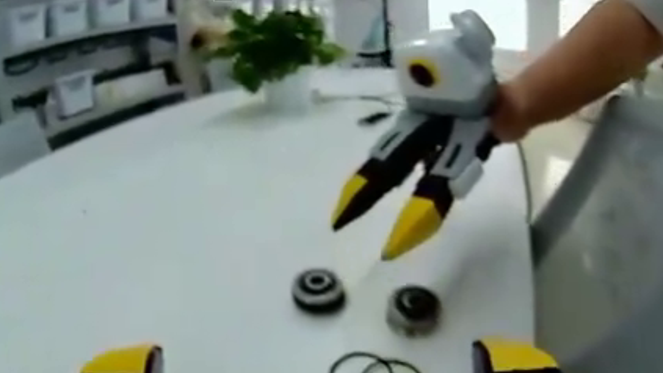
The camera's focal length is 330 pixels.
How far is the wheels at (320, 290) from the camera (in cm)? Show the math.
Physical span: about 4.1 cm
Opposite edges: (292, 290), (344, 290)
Span in pixels = 344 - 292 = 52 px
Distance = focal length * physical span / span in pixels = 330 * 4.1 / 52 = 26.0 cm
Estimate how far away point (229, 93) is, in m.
1.334
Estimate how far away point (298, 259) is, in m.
0.323
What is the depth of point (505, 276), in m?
0.272
